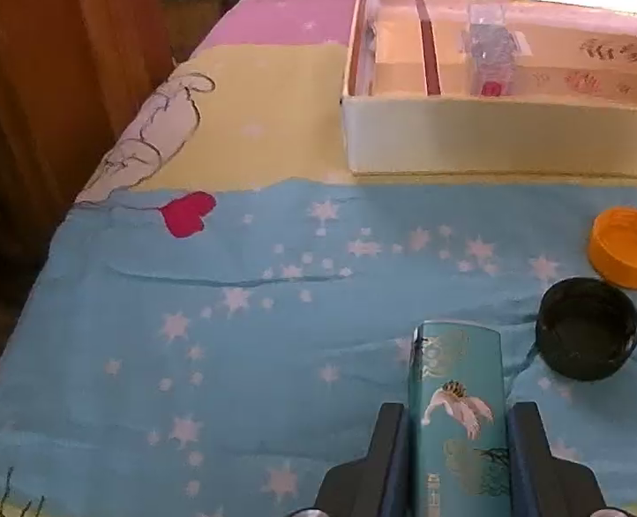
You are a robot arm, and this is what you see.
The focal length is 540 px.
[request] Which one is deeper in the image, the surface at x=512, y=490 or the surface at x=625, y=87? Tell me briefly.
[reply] The surface at x=625, y=87 lies farther out.
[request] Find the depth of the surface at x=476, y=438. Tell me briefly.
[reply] About 11.1 cm.
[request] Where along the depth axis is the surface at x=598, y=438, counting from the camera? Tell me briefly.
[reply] About 12.2 cm from the camera.
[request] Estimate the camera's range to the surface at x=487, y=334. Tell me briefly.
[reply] About 12.8 cm from the camera.
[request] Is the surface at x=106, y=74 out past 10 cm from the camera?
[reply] yes
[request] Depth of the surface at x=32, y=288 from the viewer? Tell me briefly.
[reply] Its depth is about 18.6 cm.
